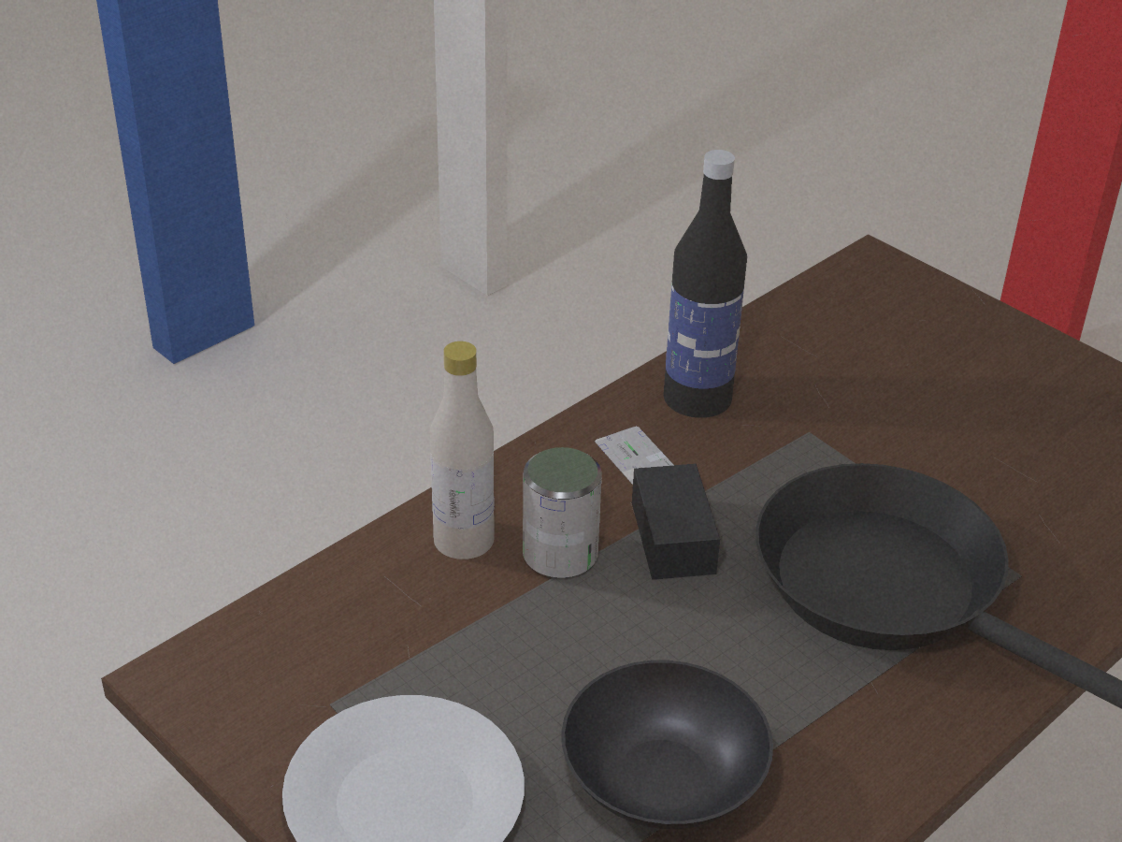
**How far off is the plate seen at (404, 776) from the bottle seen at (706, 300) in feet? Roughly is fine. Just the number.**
2

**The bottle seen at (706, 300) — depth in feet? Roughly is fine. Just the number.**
6

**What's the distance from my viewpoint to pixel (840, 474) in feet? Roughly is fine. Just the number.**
6

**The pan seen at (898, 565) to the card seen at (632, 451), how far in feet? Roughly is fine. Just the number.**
1

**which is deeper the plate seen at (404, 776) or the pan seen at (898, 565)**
pan

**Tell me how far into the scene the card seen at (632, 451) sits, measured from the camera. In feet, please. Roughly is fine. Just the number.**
6

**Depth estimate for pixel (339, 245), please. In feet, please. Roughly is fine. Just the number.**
11

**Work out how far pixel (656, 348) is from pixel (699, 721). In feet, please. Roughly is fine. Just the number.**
5

